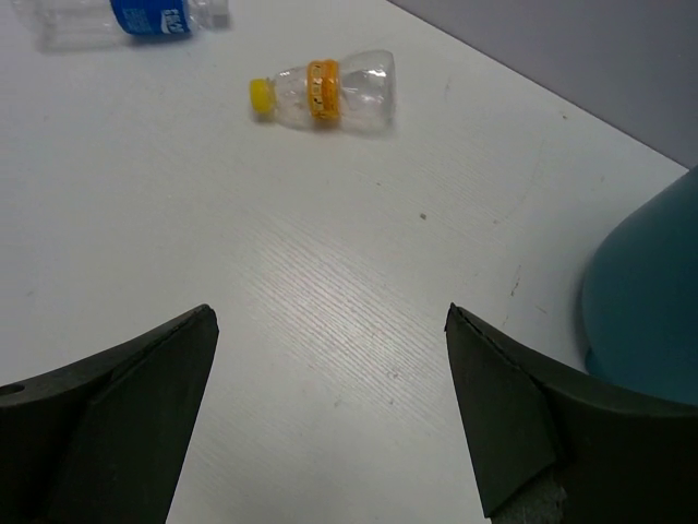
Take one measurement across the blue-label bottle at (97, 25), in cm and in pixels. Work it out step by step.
Physical span ≈ 21.6 cm
Endpoints: (27, 25), (220, 25)
Span in pixels = 220 - 27 = 193 px
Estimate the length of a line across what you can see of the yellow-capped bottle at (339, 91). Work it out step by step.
Physical span ≈ 14.3 cm
Endpoints: (250, 91), (394, 91)
Span in pixels = 394 - 250 = 144 px
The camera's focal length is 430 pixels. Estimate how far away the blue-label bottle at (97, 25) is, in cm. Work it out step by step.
Distance from the camera = focal length × physical span / span in pixels = 430 × 21.6 / 193 = 48.1 cm
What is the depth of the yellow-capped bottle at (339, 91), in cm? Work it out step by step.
Distance from the camera = focal length × physical span / span in pixels = 430 × 14.3 / 144 = 42.7 cm
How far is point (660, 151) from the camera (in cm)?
45.9
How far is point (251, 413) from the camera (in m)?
0.366
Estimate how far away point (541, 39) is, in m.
0.439
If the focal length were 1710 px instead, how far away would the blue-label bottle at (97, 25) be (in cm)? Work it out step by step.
Distance from the camera = focal length × physical span / span in pixels = 1710 × 21.6 / 193 = 191.4 cm
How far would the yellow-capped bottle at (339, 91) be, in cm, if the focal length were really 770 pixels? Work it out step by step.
Distance from the camera = focal length × physical span / span in pixels = 770 × 14.3 / 144 = 76.5 cm
